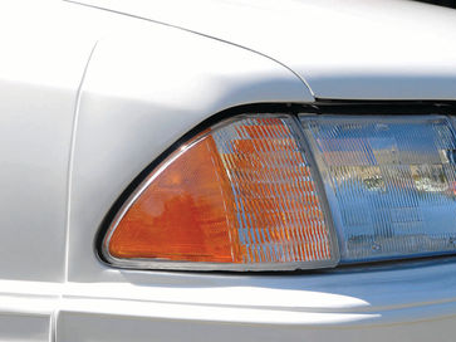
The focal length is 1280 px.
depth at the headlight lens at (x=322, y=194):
1.3 m.
